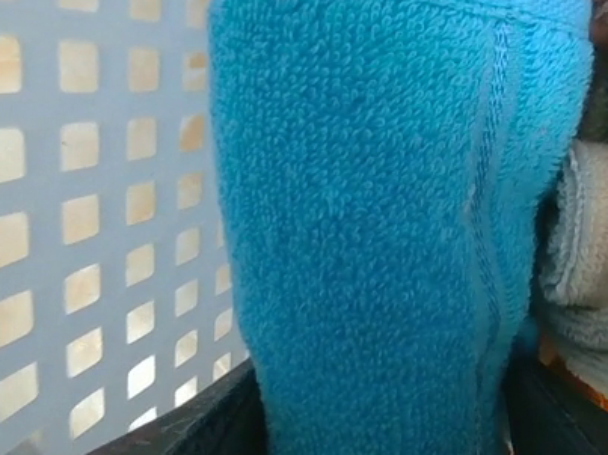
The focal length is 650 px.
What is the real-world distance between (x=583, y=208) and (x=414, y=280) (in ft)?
0.121

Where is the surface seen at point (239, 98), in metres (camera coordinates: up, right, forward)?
(0.019, -0.009, 0.101)

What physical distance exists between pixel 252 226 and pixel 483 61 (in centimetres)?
4.3

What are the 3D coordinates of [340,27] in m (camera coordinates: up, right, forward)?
(0.028, 0.005, 0.093)

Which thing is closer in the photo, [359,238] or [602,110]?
[359,238]

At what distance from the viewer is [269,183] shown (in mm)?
102

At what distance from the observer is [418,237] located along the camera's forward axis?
0.327ft

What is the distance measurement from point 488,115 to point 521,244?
2.6 centimetres

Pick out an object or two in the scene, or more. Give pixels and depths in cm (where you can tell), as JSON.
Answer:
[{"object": "white basket", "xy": [44, 213]}, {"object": "rolled turquoise terry towel", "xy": [376, 213], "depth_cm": 9.9}]

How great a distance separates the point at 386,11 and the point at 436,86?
0.012 meters

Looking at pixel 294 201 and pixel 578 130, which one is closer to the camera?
pixel 294 201

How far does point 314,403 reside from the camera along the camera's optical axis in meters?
0.111

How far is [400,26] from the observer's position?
0.302ft

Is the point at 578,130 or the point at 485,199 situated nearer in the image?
the point at 485,199

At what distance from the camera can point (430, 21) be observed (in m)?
0.092

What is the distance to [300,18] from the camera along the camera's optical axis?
0.094 meters

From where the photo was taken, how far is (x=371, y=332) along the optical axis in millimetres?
104

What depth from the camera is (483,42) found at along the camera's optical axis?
0.094 meters
